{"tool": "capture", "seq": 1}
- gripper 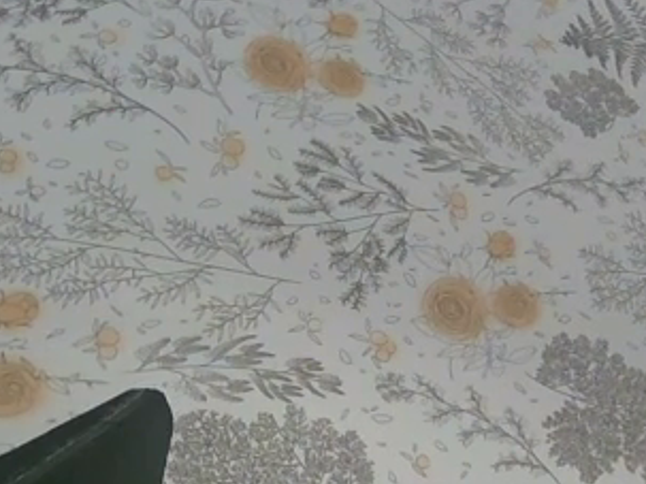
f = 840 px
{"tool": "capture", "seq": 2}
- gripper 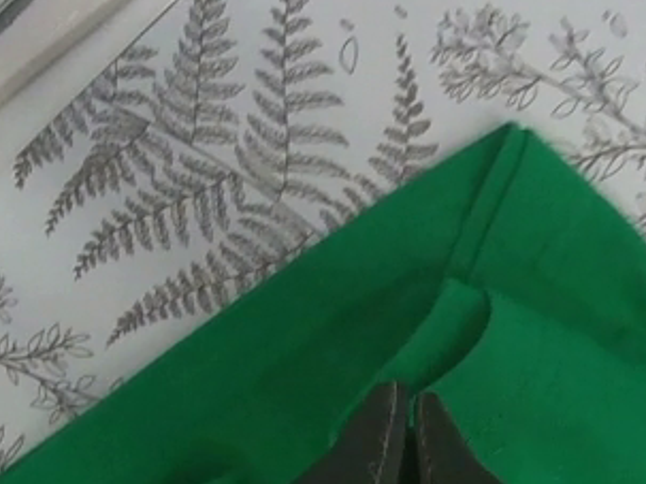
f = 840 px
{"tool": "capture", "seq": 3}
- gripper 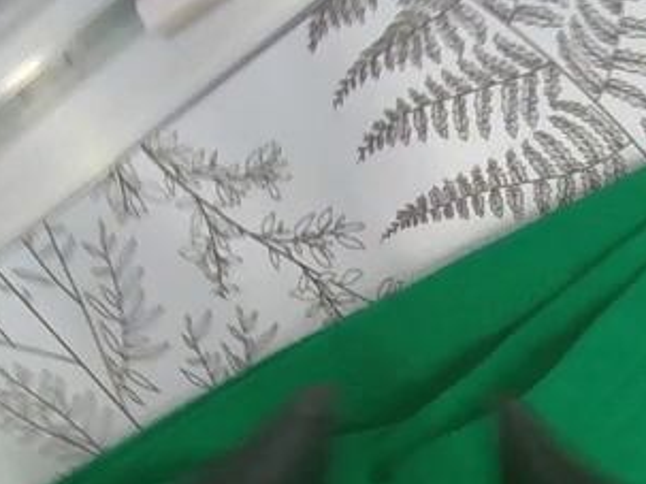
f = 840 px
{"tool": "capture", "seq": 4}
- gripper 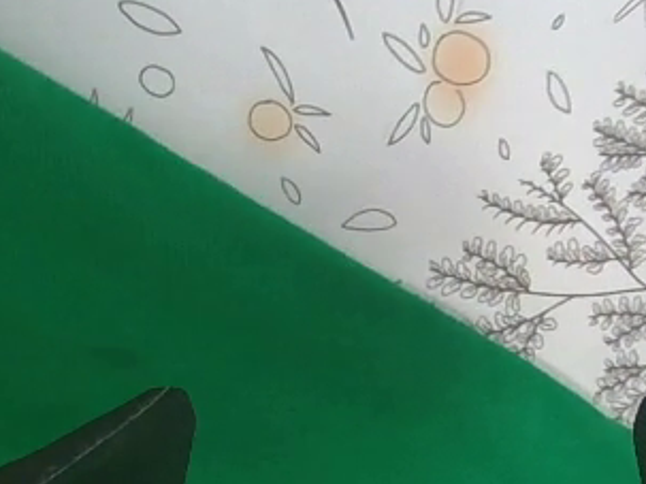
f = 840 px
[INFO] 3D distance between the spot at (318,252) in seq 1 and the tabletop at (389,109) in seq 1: 111 mm
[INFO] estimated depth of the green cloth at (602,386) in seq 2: 197 mm
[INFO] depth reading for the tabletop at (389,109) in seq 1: 527 mm
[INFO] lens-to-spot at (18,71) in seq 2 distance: 219 mm
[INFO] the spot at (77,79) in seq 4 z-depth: 161 mm
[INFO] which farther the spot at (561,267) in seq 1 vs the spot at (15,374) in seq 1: The spot at (561,267) in seq 1
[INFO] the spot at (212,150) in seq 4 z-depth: 168 mm
